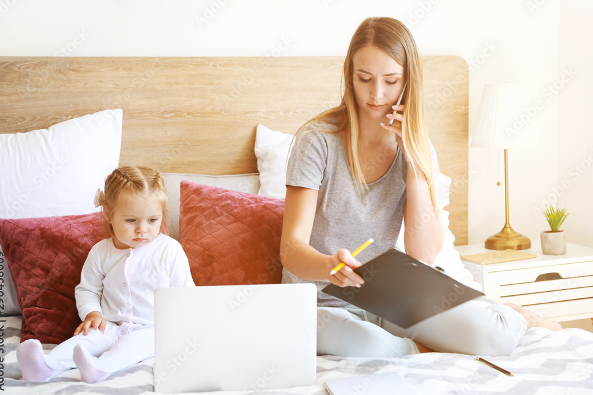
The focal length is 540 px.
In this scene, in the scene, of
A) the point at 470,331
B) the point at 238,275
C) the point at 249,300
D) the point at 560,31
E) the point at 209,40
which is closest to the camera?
the point at 249,300

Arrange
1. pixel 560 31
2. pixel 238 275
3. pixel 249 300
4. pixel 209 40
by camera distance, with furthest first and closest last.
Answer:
pixel 560 31 → pixel 209 40 → pixel 238 275 → pixel 249 300

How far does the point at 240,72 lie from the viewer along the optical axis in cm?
209

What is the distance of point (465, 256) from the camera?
2224 millimetres

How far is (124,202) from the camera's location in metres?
1.37

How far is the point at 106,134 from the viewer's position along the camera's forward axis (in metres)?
1.85

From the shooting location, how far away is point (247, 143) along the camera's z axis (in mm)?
2129

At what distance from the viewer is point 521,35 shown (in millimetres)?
2511

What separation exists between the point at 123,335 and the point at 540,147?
7.12ft

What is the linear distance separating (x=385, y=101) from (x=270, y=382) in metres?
0.76

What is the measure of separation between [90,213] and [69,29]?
2.42 ft

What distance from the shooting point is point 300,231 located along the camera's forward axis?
4.44 ft

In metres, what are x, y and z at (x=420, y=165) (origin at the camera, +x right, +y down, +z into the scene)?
(0.32, -0.08, 1.40)

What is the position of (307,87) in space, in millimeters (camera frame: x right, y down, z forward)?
(45, -446, 2176)

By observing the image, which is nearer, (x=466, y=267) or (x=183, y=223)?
(x=183, y=223)

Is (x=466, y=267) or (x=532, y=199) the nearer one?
(x=466, y=267)

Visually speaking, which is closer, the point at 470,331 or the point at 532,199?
the point at 470,331

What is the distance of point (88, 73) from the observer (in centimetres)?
193

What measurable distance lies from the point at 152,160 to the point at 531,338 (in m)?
1.42

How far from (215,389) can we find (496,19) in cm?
214

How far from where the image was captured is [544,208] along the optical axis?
8.73 ft

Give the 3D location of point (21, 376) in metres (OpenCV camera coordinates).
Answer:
(-0.60, 0.39, 1.17)

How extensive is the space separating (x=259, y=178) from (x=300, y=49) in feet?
1.94
